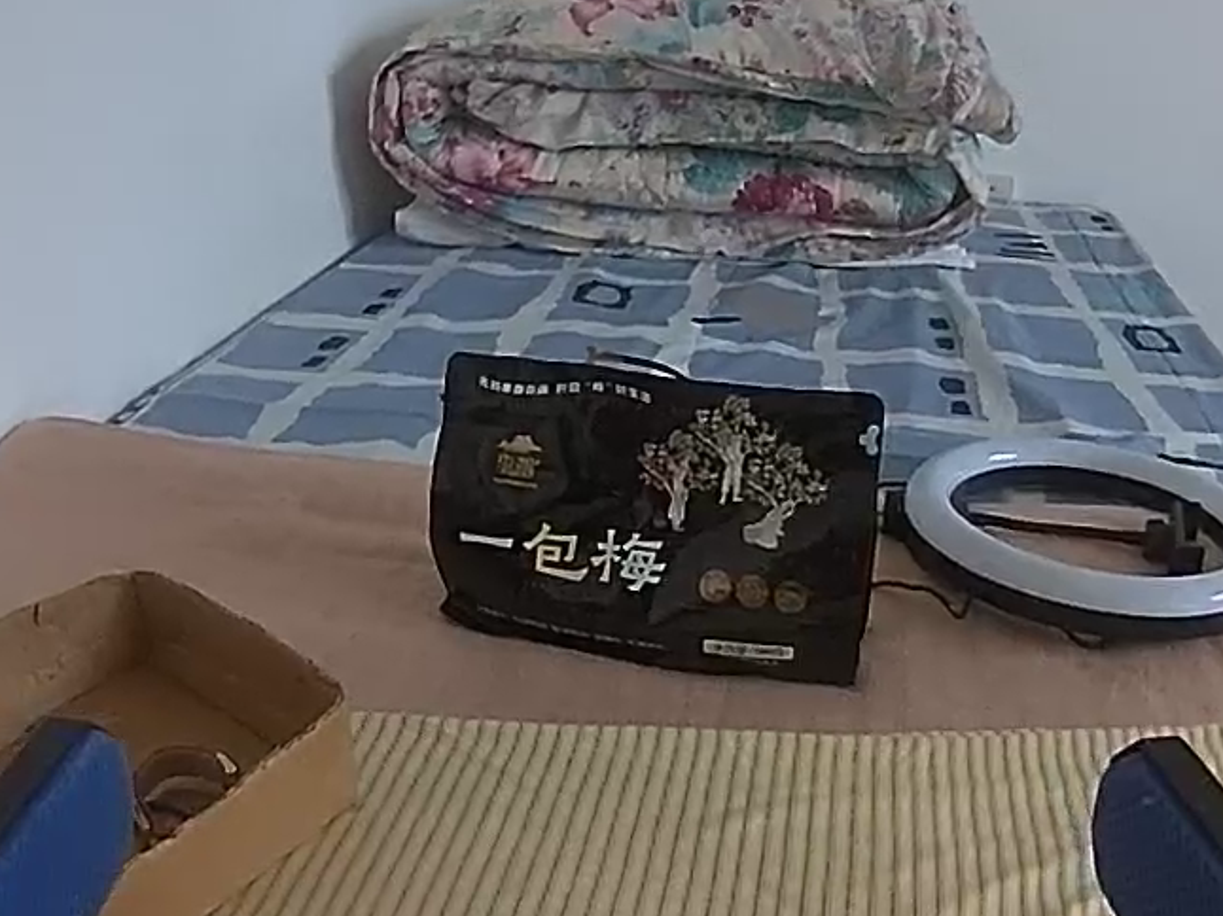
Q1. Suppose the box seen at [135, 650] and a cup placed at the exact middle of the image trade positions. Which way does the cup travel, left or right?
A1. left

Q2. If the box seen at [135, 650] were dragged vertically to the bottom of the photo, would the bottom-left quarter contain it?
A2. yes

